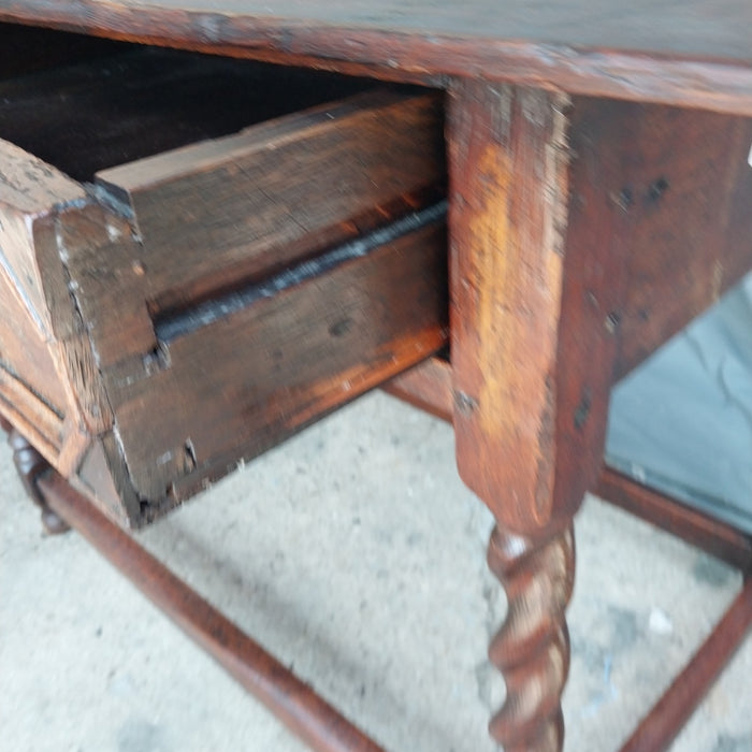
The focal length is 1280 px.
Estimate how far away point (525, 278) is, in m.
0.732
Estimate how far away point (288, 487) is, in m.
1.540
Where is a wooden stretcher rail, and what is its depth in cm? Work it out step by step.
Pixel: (677, 519)
Opposite edges: (599, 480), (751, 557)
Size in pixels = sqrt((751 - 599)**2 + (557 - 480)**2) = 170 px
Physical size ~ 17.5 cm
Distance = focal length * physical size / size in pixels = 1280 * 17.5 / 170 = 131.8 cm
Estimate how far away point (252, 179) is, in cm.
69.4
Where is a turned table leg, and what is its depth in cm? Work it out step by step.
Pixel: (528, 370)
Opposite edges: (517, 90), (538, 751)
Size in pixels = sqrt((538 - 517)**2 + (751 - 90)**2) = 661 px
Physical size ~ 39.6 cm
Distance = focal length * physical size / size in pixels = 1280 * 39.6 / 661 = 76.7 cm
